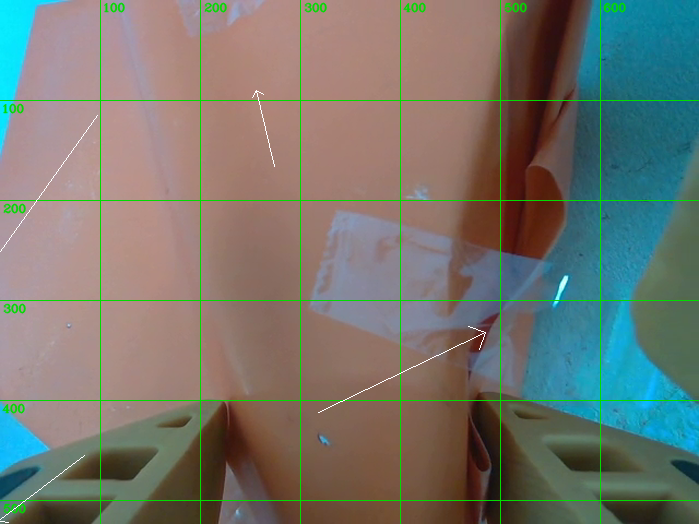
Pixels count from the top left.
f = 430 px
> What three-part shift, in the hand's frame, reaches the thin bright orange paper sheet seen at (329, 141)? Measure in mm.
left 4 mm, up 56 mm, forward 18 mm
